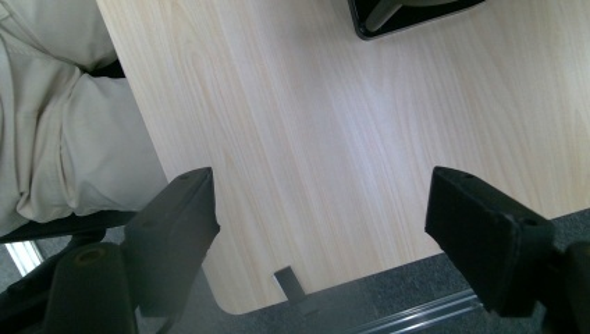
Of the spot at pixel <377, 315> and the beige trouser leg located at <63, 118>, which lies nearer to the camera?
The beige trouser leg located at <63, 118> is closest.

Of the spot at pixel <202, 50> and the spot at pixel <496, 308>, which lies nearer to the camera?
The spot at pixel <496, 308> is closest.

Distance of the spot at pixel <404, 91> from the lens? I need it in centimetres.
Maybe 30.7 centimetres.

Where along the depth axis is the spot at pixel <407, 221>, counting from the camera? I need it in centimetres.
Depth: 33.0 centimetres.

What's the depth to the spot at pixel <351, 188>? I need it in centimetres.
Looks like 32.4 centimetres.

